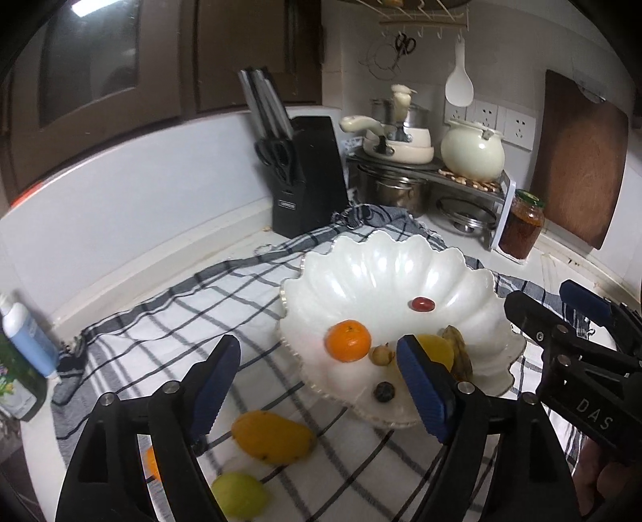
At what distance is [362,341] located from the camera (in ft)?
0.819

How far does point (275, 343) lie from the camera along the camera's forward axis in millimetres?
293

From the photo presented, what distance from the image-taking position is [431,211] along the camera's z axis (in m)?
0.609

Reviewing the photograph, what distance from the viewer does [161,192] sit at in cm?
33.4

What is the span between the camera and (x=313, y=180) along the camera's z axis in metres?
0.424

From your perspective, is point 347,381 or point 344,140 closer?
point 347,381

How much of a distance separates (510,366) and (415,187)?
0.440 m

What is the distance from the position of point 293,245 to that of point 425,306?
251 millimetres

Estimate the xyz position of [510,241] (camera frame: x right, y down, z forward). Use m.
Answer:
(0.435, -0.070, 0.430)

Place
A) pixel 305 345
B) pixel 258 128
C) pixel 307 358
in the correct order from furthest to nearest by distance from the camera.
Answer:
pixel 258 128 → pixel 305 345 → pixel 307 358

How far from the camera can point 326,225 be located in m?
0.509

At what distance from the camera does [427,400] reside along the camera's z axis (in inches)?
2.96

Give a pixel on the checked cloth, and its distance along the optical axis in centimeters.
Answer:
(168, 321), 31.3 centimeters

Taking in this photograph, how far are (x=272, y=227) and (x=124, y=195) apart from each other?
30.8cm

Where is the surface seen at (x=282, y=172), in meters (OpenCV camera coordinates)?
(-0.064, -0.181, 0.417)

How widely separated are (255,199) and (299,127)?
185mm

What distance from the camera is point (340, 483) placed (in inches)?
6.39

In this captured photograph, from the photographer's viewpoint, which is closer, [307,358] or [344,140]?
[307,358]

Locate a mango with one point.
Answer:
(272, 437)
